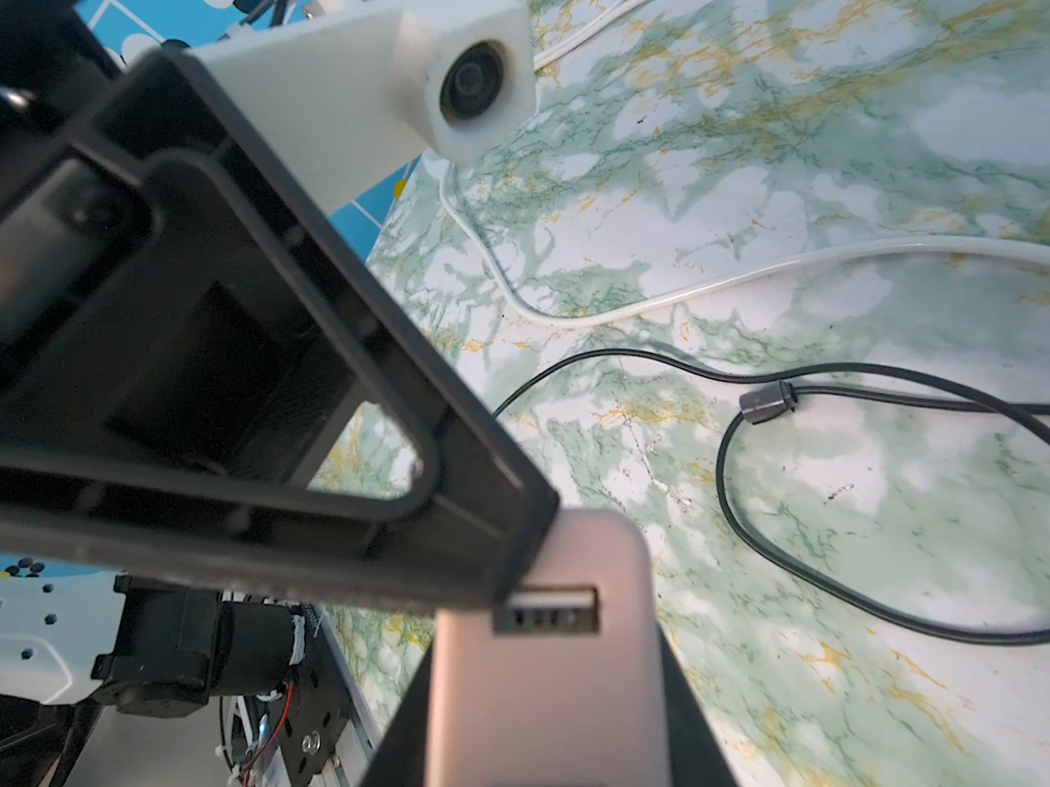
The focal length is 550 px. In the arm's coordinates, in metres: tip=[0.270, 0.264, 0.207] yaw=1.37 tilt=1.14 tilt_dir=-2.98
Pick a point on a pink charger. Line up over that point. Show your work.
Pink charger: pixel (546, 711)
Spot straight below the gripper: (525, 653)
Offset right in the image: about 0.025 m
Offset up in the image: about -0.007 m
Image right, in the arm's axes = (cos(yaw), sin(yaw)) = (cos(1.37), sin(1.37)) = (0.199, 0.980)
Image up, in the arm's axes = (-sin(yaw), cos(yaw)) = (-0.980, 0.199)
Move = offset right * image right + offset up * image up = 0.025 * (0.199, 0.980) + (-0.007) * (-0.980, 0.199) = (0.012, 0.023) m
Goal = tip + move = (0.270, 0.264) + (0.012, 0.023) = (0.282, 0.287) m
Distance to move = sqrt(0.012^2 + 0.023^2) = 0.026 m
Lined up before the move (within 0.02 m)? 0.026 >= 0.02, so no
